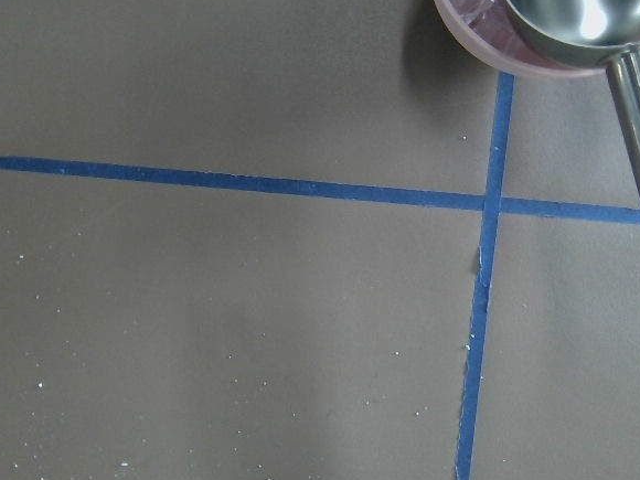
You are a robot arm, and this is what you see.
Operator: Estimate how far from the lens the surface at x=292, y=159 is.
Robot: 0.338 metres.
Operator: How far is the surface at x=338, y=21 from the surface at x=568, y=18?
Robot: 0.144 metres.
Operator: How far is the surface at x=568, y=18 from where the picture was taken?
Robot: 0.243 metres.
Operator: Guess how far the surface at x=216, y=223 is from the lens.
Robot: 0.343 metres.
Operator: Find the real distance, not the image one, between the surface at x=298, y=44 and the surface at x=550, y=162.
Robot: 0.180 metres.
Operator: In this image, is the surface at x=109, y=352 over 0.6 metres away from the camera?
Robot: Nope.
Operator: Estimate the camera's range to the surface at x=338, y=21.
Robot: 0.332 metres.
Operator: Looking at this photo, what's the depth of the surface at x=298, y=44?
Robot: 0.334 metres.
